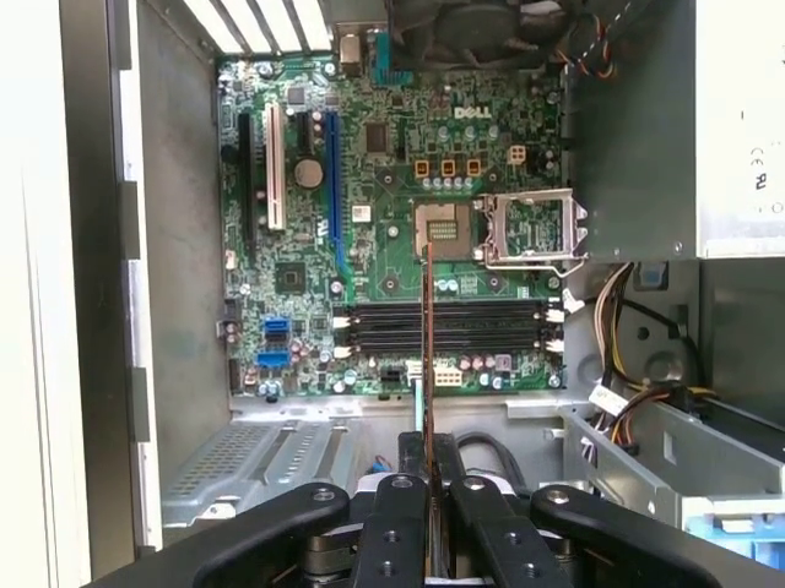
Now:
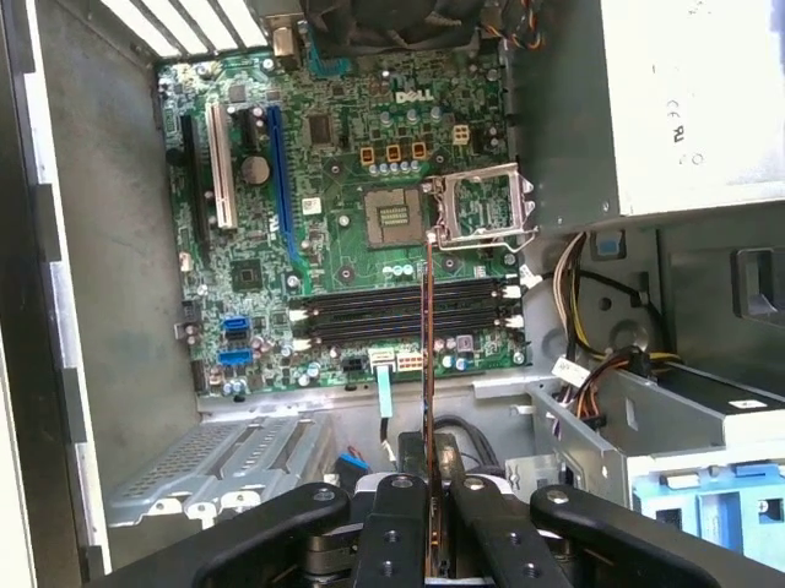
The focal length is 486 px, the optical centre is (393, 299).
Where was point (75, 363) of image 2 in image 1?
[145, 362]
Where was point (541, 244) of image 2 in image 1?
[586, 269]
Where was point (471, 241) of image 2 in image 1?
[518, 262]
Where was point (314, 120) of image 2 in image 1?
[371, 128]
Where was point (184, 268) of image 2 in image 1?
[229, 266]
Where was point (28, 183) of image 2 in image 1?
[116, 179]
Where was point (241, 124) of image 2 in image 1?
[298, 126]
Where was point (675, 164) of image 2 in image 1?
[754, 211]
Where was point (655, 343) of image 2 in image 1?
[689, 377]
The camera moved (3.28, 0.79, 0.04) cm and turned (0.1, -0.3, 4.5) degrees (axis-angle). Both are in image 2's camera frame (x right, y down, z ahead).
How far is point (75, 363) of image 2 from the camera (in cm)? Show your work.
In image 1: (145, 362)
Lens distortion: small
With the camera's turn undone = (145, 362) rotated by (-0.1, 0.3, -4.5) degrees = (154, 382)
Disparity in x = 154 − 75 = 79 px
Pixels from centre = 154 − 393 = -239 px
Depth = (focal length × move right − pixels from centre × move ahead) / disparity = (486 × 3.28 − (-239) × 0.04) / 79 = (1594.08 − (-9.56)) / 79 = 1603.64 / 79 = 20.3 cm
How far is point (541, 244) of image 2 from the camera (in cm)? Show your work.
In image 1: (586, 269)
Lens distortion: small
With the camera's turn undone = (586, 269) rotated by (-0.1, 0.3, -4.5) degrees = (586, 255)
Disparity in x = 586 − 541 = 45 px
Pixels from centre = 586 − 393 = 193 px
Depth = (focal length × move right − pixels from centre × move ahead) / disparity = (486 × 3.28 − 193 × 0.04) / 45 = (1594.08 − 7.72) / 45 = 1586.36 / 45 = 35.3 cm
